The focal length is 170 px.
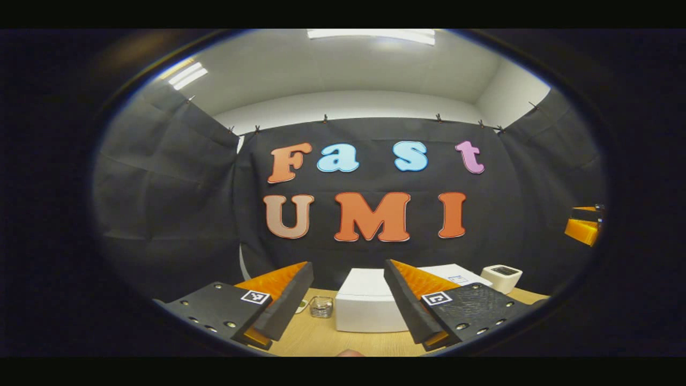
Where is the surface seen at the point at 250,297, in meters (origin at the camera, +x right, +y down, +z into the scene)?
(-0.047, 0.058, 0.062)

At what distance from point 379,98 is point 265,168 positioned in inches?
59.61

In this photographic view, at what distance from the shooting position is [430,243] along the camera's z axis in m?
0.76

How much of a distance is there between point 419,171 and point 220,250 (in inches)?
49.95

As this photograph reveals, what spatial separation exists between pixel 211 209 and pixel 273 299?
1.09m

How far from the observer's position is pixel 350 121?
0.98m

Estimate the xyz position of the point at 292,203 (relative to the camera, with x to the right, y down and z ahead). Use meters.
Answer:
(-0.287, 0.047, 0.920)

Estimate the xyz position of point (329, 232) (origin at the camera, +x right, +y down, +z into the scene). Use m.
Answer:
(-0.075, 0.214, 0.854)

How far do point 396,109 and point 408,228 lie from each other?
1496 millimetres

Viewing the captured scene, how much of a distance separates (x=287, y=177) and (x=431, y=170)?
31.80 inches

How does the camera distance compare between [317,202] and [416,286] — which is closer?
[416,286]

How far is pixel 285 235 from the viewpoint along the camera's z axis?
900mm

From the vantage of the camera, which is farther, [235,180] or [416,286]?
[235,180]

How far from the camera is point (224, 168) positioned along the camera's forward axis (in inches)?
38.63

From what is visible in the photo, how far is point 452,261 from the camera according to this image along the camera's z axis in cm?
72.1

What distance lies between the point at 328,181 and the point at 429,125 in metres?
0.69

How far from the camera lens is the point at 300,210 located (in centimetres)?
90.2

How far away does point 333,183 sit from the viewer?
89.3 centimetres

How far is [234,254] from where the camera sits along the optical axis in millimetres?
903

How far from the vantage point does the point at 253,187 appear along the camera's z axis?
3.364ft
